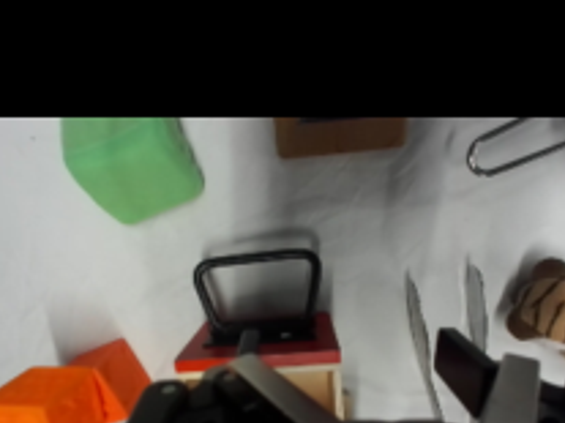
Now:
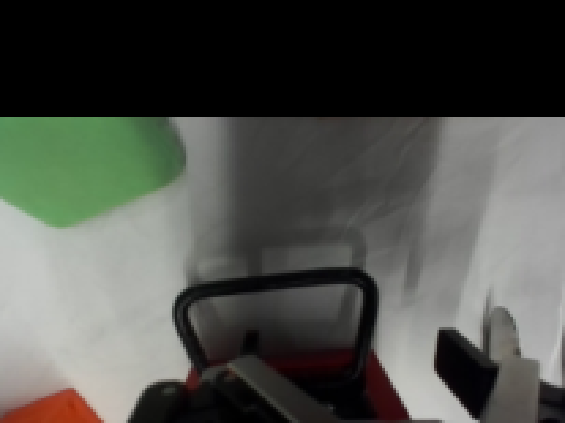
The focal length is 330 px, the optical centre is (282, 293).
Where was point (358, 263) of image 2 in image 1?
[314, 249]
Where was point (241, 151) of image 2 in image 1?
[238, 179]
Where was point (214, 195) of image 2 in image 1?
[221, 205]
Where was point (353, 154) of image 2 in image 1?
[307, 180]
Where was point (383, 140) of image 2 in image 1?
[325, 171]
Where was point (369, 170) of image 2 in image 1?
[318, 190]
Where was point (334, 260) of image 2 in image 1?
[298, 248]
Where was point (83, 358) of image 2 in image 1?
[132, 315]
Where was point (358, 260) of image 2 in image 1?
[315, 248]
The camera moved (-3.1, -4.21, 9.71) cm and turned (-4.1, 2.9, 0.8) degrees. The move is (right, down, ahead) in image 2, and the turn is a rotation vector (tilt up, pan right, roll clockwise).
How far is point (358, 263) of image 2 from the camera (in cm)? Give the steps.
Same point in image 1: (314, 249)
Lens distortion: small
Corrected for the turn = (314, 249) rotated by (4.1, -2.9, -0.8) degrees = (297, 225)
Disparity in x = 297 - 358 = -61 px
Pixels from centre = 297 - 282 = 15 px
Depth = (focal length × move right - pixels from centre × move ahead) / disparity = (330 × (-3.1) - 15 × 9.71) / (-61) = (-1023 - 145.65) / (-61) = -1168.65 / (-61) = 19.2 cm
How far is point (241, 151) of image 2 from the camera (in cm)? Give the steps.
Same point in image 1: (238, 179)
Lens distortion: small
Corrected for the turn = (238, 179) rotated by (4.1, -2.9, -0.8) degrees = (218, 152)
Disparity in x = 218 - 241 = -23 px
Pixels from centre = 218 - 282 = -64 px
Depth = (focal length × move right - pixels from centre × move ahead) / disparity = (330 × (-3.1) - (-64) × 9.71) / (-23) = (-1023 - (-621.44)) / (-23) = -401.56 / (-23) = 17.5 cm
